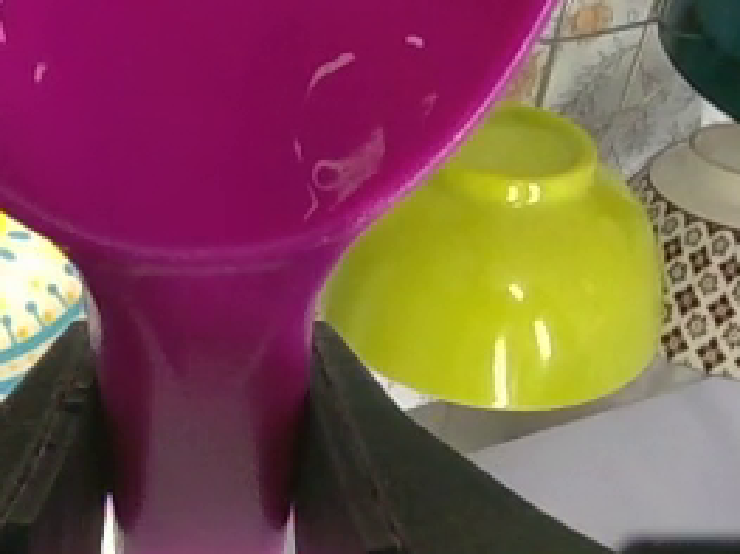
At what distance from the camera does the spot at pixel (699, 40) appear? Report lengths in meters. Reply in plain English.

It's roughly 0.354 m from the lens.

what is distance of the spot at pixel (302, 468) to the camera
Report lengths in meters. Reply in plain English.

Roughly 0.127 m from the viewpoint.

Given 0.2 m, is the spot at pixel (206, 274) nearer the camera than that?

Yes.

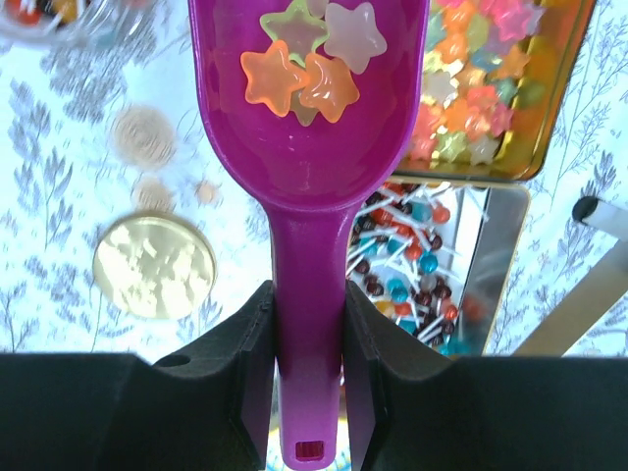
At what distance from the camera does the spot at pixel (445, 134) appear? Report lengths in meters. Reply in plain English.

It's roughly 0.257 m from the lens.

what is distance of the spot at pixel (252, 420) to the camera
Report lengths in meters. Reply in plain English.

Roughly 0.076 m from the viewpoint.

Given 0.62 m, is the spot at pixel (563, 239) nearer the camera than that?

Yes.

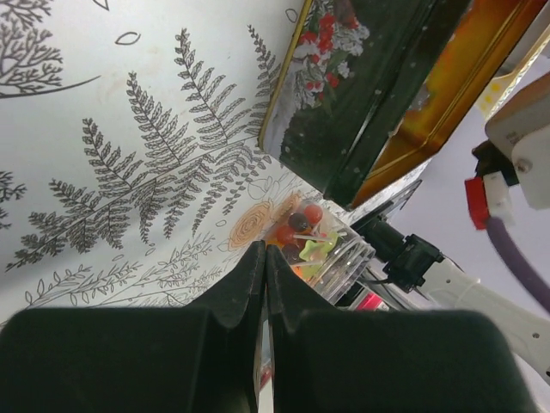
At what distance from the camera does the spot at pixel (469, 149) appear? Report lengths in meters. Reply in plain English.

It's roughly 0.715 m from the lens.

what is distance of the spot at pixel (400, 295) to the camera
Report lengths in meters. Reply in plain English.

Roughly 0.841 m from the viewpoint.

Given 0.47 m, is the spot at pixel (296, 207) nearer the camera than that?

Yes.

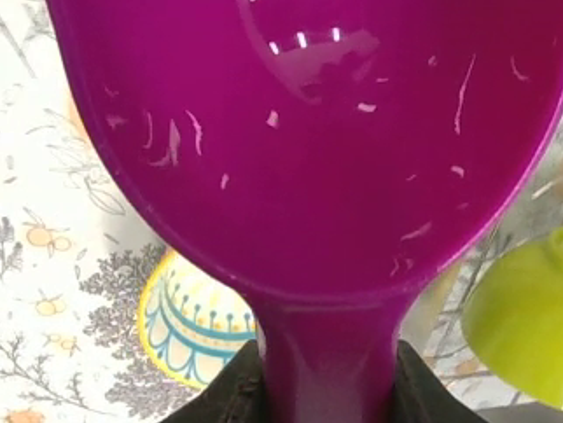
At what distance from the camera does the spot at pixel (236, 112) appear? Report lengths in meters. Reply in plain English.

It's roughly 0.089 m from the lens.

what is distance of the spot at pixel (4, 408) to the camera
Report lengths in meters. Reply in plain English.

Roughly 0.401 m from the viewpoint.

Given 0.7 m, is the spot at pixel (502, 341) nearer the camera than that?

Yes.

